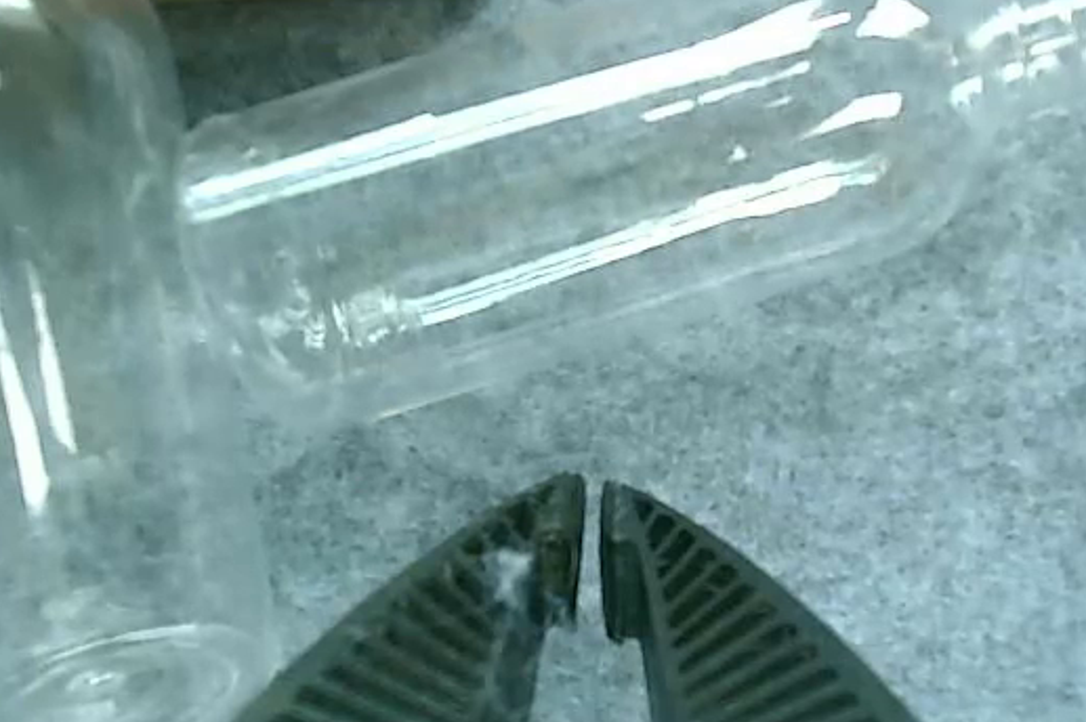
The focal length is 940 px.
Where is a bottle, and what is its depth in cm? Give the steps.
Pixel: (414, 229)
Opposite edges: (608, 4), (704, 309)
Span in the image = sqrt((704 - 608)**2 + (309 - 4)**2) = 320 px
Actual span ~ 5.0 cm
Depth = focal length * actual span / span in the image = 940 * 5.0 / 320 = 14.7 cm
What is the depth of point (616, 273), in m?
0.140
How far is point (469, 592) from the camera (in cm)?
10.2
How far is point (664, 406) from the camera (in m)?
0.138
